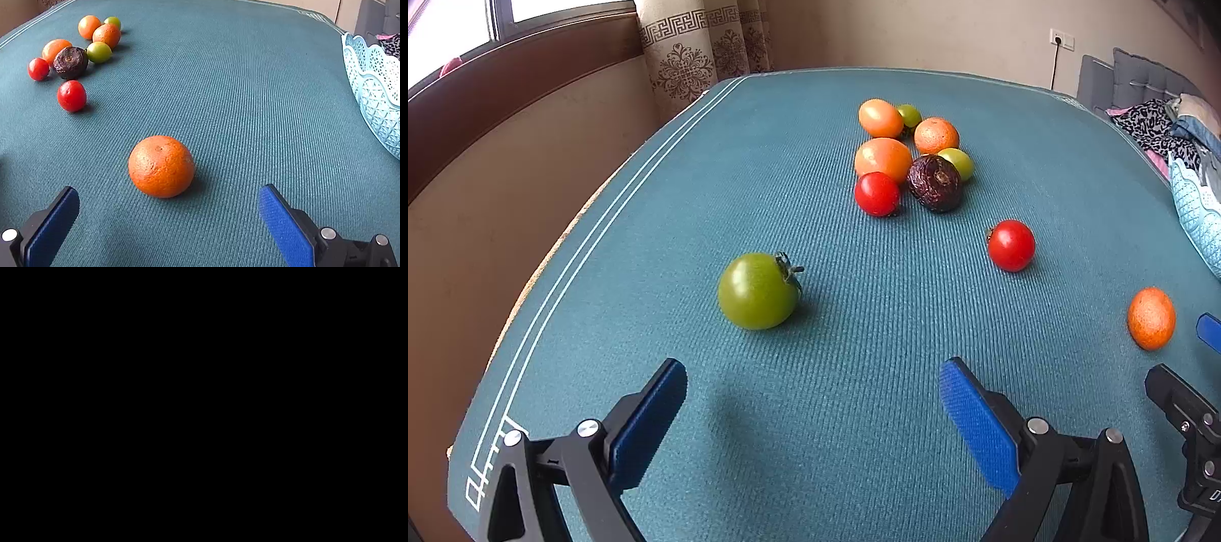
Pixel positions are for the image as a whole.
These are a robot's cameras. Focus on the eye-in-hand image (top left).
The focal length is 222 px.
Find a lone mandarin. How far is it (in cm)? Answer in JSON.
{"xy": [161, 165], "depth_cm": 12.0}
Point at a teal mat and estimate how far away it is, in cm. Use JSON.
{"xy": [242, 73], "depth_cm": 23.7}
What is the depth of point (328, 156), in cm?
14.8
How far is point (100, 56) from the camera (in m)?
0.25
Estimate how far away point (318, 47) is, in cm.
30.2
